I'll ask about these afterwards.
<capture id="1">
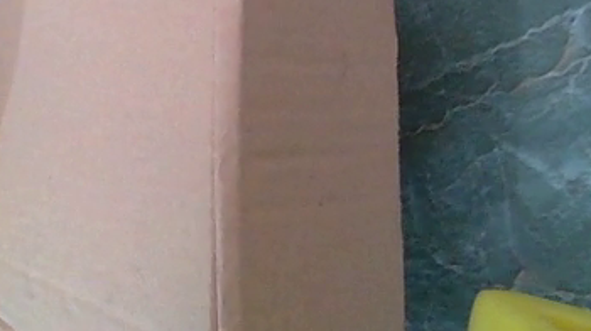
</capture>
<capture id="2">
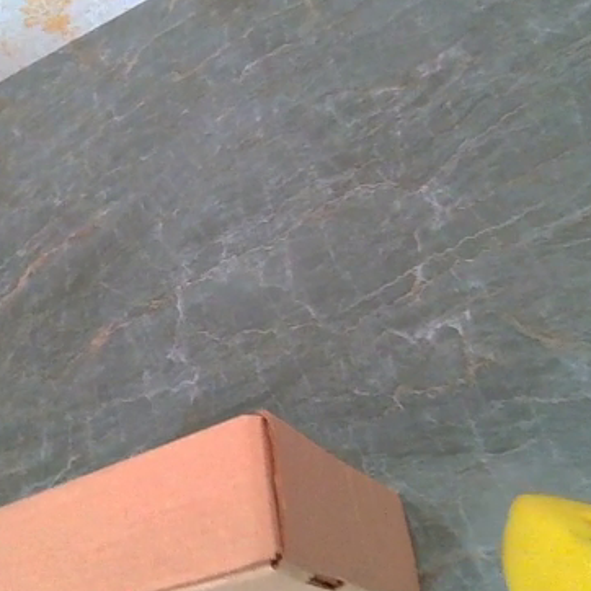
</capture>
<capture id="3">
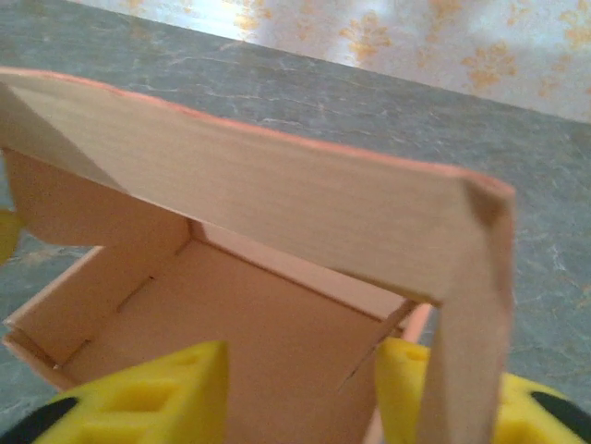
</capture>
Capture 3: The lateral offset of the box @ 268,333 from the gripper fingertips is 1.7 centimeters left.
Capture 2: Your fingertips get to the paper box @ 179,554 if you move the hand 1.1 centimeters left, 6.4 centimeters down and 5.1 centimeters forward.
